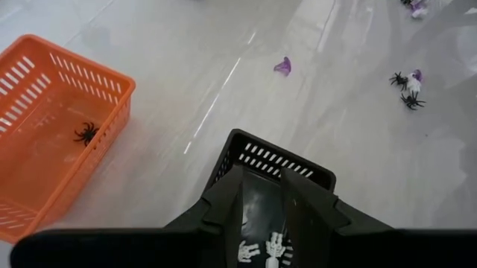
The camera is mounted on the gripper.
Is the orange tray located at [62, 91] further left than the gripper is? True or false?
True.
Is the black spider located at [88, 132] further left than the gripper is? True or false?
True.
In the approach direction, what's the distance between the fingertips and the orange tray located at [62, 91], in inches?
Looks like 6.4in.
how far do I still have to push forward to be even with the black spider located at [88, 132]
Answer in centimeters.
13.7cm or so.
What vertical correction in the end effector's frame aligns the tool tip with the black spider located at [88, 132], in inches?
It's 1.0in down in the gripper's frame.
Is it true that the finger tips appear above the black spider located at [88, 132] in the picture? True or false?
False.
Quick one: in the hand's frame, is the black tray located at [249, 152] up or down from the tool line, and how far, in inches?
It's 1.7in down.
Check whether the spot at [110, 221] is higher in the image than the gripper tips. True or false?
False.
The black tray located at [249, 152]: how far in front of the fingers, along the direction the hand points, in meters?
0.131m in the pointing direction.
